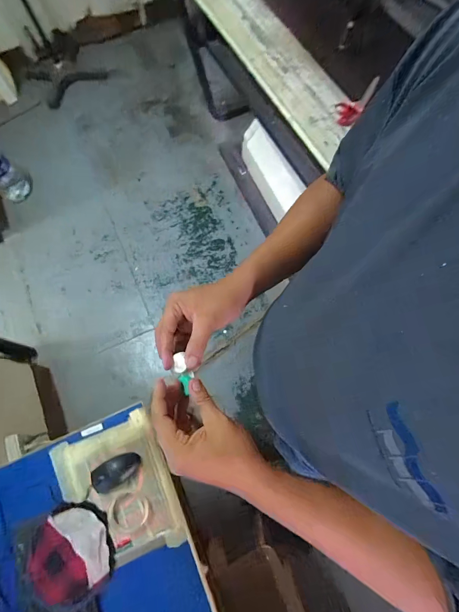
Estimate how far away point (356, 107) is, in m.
0.93
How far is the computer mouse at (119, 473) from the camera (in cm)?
70.1
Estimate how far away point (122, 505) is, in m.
0.68
